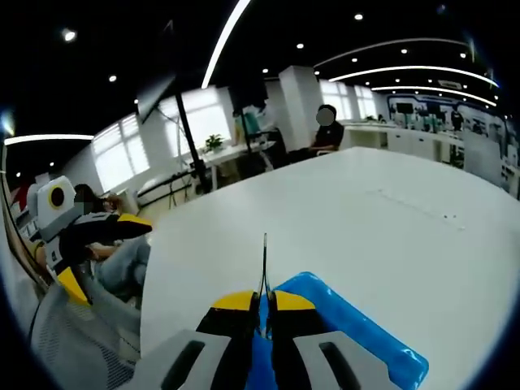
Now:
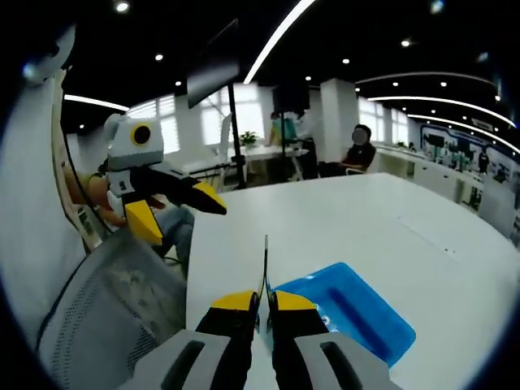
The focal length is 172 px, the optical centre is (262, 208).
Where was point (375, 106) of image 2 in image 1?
[338, 85]
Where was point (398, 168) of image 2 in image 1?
[370, 140]
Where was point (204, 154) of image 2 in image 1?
[173, 167]
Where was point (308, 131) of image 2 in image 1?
[272, 122]
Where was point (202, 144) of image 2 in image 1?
[170, 157]
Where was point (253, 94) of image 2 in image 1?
[213, 97]
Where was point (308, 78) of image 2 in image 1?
[265, 70]
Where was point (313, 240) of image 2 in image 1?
[278, 240]
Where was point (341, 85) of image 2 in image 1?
[300, 71]
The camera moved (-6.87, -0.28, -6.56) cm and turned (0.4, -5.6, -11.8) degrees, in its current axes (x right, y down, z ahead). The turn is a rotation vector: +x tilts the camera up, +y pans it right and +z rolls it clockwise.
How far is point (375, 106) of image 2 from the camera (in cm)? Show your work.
Match in image 1: (338, 85)
Lens distortion: too large to triangulate
Depth by eye ≈ 362.0 cm
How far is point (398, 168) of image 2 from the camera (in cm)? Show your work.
Match in image 1: (370, 140)
Lens distortion: too large to triangulate
Depth by eye ≈ 242.7 cm
